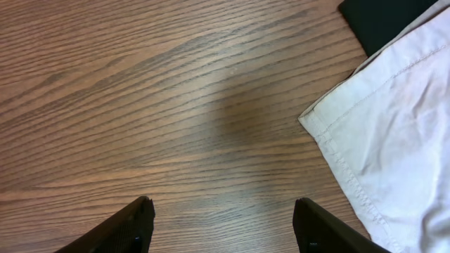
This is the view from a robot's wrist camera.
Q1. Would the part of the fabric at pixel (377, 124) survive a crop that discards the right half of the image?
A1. no

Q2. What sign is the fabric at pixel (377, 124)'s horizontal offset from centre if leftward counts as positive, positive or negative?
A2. negative

